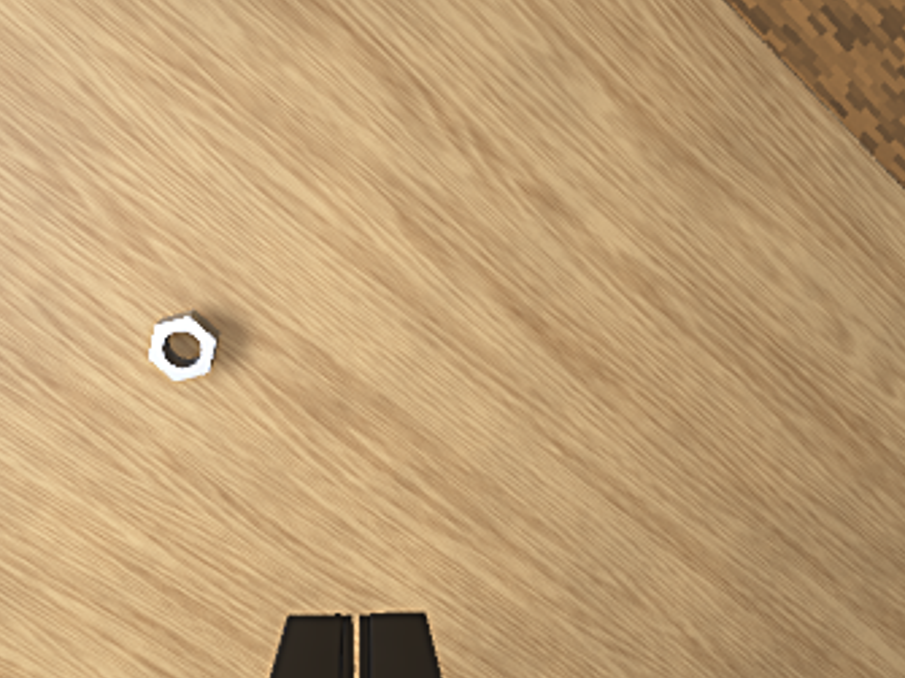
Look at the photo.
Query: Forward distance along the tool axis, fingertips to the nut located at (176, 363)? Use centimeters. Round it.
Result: Approximately 28 cm.
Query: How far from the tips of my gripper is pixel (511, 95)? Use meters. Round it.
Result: Estimated at 0.33 m.
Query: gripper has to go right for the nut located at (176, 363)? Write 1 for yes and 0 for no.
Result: 0
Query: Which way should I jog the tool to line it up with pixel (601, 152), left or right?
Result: Easy: right.
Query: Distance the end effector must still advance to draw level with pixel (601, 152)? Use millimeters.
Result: About 305 mm.
